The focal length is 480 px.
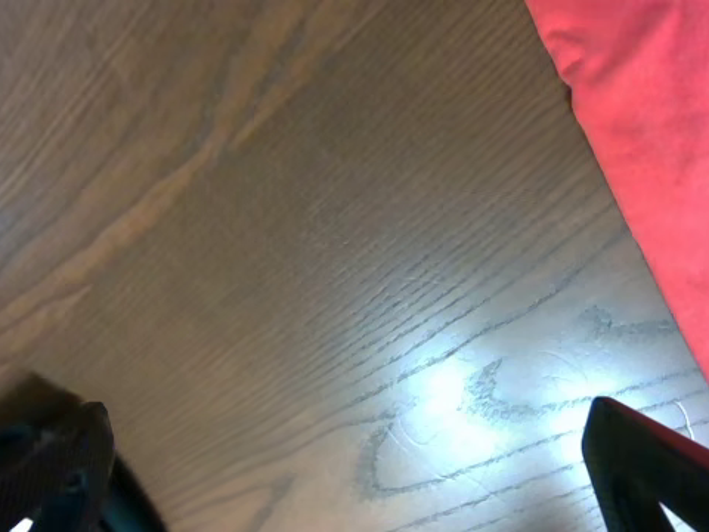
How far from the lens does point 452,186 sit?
0.796ft

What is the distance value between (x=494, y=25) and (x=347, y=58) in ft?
0.229

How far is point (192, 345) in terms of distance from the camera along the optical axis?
30.5 centimetres

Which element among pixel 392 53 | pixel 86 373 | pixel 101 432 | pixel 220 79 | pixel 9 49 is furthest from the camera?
pixel 86 373

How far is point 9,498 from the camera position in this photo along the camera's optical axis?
68mm

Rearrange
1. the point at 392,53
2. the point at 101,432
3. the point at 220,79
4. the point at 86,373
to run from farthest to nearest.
the point at 86,373
the point at 220,79
the point at 392,53
the point at 101,432

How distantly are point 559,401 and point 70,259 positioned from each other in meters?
0.311

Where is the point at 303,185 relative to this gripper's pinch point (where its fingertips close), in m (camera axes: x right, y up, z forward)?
(-0.026, 0.078, 0.165)

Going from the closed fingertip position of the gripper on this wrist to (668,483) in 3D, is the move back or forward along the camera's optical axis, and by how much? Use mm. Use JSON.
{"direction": "back", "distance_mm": 24}

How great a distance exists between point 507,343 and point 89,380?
11.13 inches

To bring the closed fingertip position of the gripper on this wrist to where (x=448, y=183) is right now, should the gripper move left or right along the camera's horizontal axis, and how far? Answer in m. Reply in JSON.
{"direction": "right", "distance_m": 0.049}

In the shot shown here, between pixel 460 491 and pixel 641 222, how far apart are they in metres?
0.183

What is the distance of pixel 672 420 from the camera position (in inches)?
9.81

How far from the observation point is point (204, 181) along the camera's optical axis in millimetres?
272

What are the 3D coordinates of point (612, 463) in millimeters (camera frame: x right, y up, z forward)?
(46, -35, 86)

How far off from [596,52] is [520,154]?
5.2cm

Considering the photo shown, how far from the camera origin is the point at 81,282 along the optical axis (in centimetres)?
31.2

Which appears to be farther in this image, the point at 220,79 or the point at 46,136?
the point at 46,136

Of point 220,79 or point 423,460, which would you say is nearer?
point 220,79

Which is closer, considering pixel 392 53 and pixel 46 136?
pixel 392 53

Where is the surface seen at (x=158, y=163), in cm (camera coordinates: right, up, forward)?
(-11.4, 6.0, 27.6)

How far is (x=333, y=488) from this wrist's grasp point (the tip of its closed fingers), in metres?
0.243

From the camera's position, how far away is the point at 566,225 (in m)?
0.235

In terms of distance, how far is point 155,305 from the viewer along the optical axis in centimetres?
30.4

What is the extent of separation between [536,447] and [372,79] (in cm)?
21.8

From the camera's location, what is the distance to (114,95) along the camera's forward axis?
0.270 meters

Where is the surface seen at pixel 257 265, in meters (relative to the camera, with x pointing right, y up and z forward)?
(-0.057, 0.001, 0.279)
